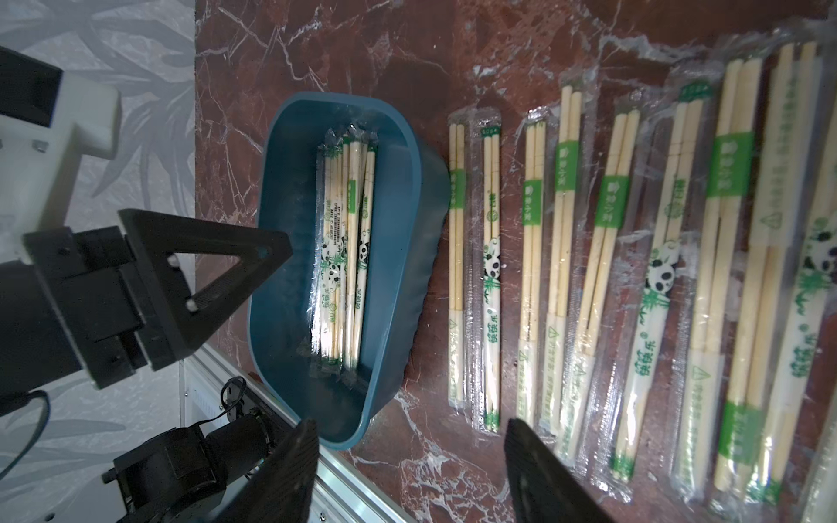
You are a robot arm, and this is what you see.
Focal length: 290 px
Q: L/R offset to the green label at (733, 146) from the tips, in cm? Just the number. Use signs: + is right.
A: +15.0
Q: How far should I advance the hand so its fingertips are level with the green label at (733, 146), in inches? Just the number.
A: 3.3
